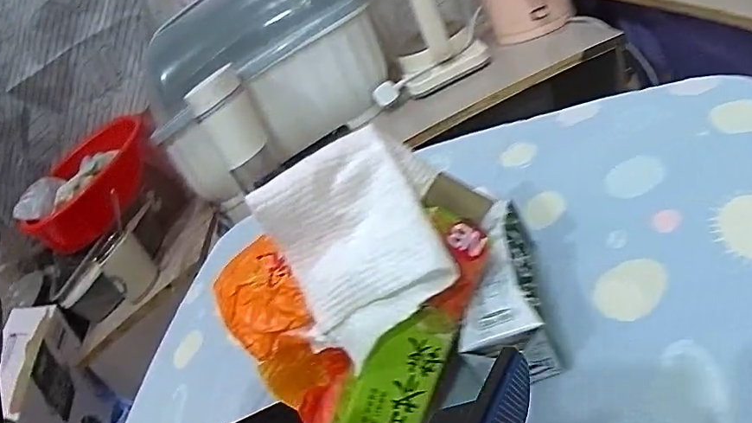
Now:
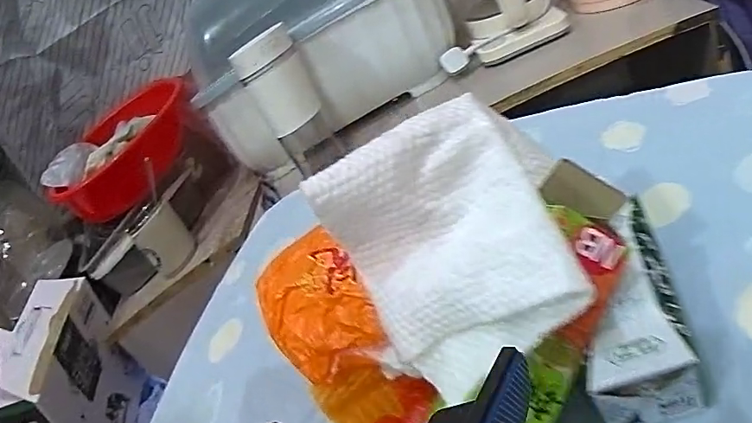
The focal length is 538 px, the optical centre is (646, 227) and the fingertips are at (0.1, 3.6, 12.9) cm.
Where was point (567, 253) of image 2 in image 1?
[437, 242]
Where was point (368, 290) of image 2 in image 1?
[298, 280]
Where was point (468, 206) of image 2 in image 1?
[368, 211]
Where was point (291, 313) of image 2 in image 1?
[241, 305]
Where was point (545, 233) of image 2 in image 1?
[420, 227]
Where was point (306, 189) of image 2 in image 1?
[249, 200]
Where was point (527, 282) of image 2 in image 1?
[407, 263]
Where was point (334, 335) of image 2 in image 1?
[274, 319]
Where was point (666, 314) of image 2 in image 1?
[523, 291]
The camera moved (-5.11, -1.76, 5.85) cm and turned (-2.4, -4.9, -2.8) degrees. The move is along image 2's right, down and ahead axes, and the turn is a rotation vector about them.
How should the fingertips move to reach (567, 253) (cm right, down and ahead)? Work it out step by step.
Match in image 1: (437, 242)
Lens distortion: too large to triangulate
Estimated depth ≈ 19.5 cm
Right of the camera = (x - centre x) × depth / focal length = (567 - 646) × 19.5 / 538 = -2.9 cm
Down from the camera = (y - centre y) × depth / focal length = (253 - 227) × 19.5 / 538 = 0.9 cm
Offset = (right, down, depth) - fingertips = (-2.9, 0.9, 19.5) - (0.1, 3.6, 12.9) = (-3.0, -2.7, 6.6) cm
Is that point where the fingertips would close? no
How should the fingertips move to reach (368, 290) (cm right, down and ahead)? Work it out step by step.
Match in image 1: (298, 280)
Lens distortion: noticeable, but triangulation still works here
Without the rotation = (298, 280) rotated by (2.4, 4.9, 2.8) degrees = (359, 240)
Disparity in y = 240 - 290 = -50 px
Pixels from centre = 240 - 227 = 13 px
Depth = (focal length × move down - pixels from centre × move ahead) / disparity = (538 × (-1.76) - 13 × 5.85) / (-50) = (-946.88 - 76.05) / (-50) = -1022.93 / (-50) = 20.5 cm
Right of the camera ≈ -11.8 cm
Down from the camera ≈ 2.6 cm
Offset = (right, down, depth) - fingertips = (-11.8, 2.6, 20.5) - (0.1, 3.6, 12.9) = (-11.9, -1.0, 7.6) cm
Is that point where the fingertips would close? no
